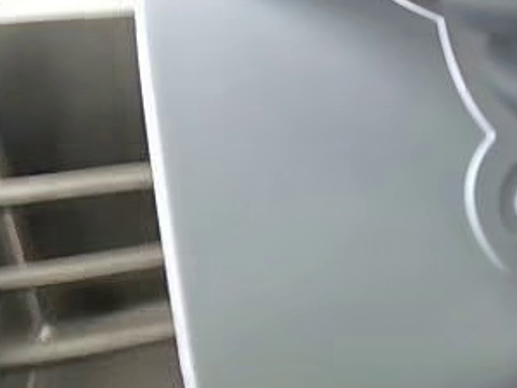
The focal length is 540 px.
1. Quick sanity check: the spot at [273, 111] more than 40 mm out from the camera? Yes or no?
Yes
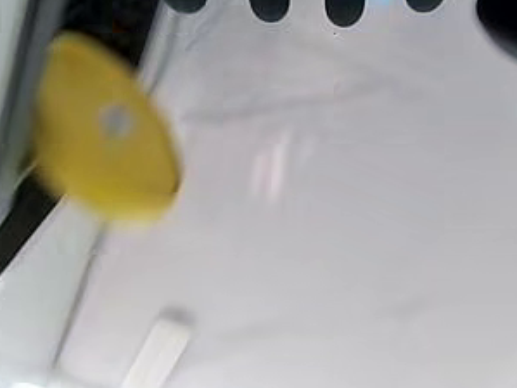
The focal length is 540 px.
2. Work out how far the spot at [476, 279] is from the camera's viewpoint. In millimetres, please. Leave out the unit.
876
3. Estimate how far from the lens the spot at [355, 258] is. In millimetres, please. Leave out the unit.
882
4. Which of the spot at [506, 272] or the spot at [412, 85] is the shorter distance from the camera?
spot at [412, 85]
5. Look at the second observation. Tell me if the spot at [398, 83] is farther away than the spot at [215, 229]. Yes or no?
No
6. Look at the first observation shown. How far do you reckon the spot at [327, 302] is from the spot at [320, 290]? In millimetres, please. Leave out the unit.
2
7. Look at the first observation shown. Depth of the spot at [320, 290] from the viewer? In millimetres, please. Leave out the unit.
81
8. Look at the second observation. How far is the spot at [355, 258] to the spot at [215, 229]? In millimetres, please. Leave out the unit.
230
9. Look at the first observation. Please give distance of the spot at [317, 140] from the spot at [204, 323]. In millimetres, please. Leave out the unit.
31
